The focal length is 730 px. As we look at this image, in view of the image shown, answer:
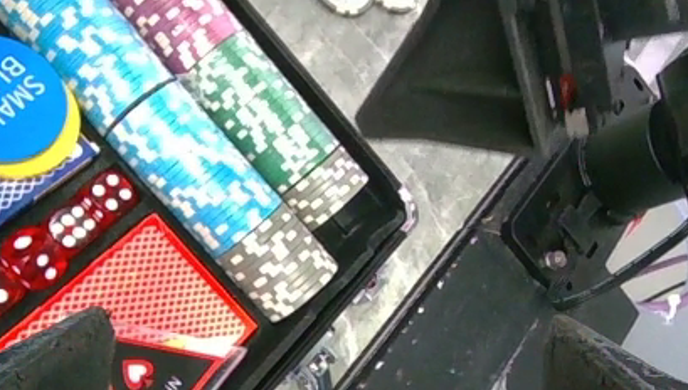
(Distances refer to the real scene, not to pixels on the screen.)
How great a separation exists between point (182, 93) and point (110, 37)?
0.04 metres

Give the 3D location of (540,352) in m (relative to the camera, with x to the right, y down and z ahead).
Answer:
(0.114, 0.092, 0.415)

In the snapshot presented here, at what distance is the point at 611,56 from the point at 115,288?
198 millimetres

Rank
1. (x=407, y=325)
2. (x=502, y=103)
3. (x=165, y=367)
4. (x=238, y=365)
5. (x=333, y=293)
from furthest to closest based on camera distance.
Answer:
(x=407, y=325) → (x=333, y=293) → (x=238, y=365) → (x=165, y=367) → (x=502, y=103)

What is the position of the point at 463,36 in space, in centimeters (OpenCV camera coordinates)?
(3.9, -5.1, 23.9)

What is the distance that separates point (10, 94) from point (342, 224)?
0.15m

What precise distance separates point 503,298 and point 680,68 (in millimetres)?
158

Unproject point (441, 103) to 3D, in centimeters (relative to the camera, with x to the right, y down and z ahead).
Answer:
(3.6, -3.3, 26.7)

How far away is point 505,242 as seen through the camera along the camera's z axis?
1.415ft

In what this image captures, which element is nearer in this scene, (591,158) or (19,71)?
(19,71)

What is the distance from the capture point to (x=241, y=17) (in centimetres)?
35.0

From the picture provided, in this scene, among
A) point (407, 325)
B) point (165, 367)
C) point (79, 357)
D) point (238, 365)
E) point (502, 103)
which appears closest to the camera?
point (79, 357)

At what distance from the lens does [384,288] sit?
38.1cm

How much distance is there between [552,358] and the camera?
0.14 m

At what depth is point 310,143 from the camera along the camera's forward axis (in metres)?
0.33

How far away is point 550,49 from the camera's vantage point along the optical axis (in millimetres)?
221

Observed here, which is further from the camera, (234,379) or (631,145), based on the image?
(631,145)

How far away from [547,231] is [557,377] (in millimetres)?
321

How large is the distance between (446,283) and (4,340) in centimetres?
23.0

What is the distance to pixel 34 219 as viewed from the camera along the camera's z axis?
11.10 inches

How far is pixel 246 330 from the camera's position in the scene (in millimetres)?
305

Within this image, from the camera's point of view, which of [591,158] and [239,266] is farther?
[591,158]

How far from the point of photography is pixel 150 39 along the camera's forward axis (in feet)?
1.04
